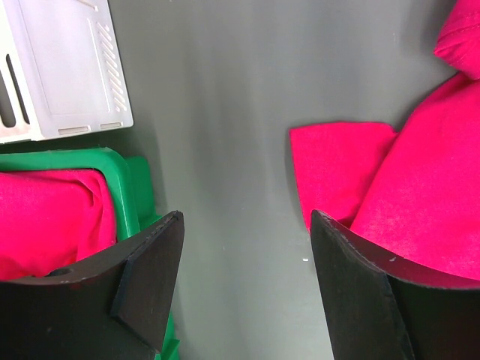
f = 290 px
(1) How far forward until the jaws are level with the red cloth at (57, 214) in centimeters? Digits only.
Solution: 2.4
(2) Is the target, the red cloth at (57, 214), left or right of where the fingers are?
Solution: left
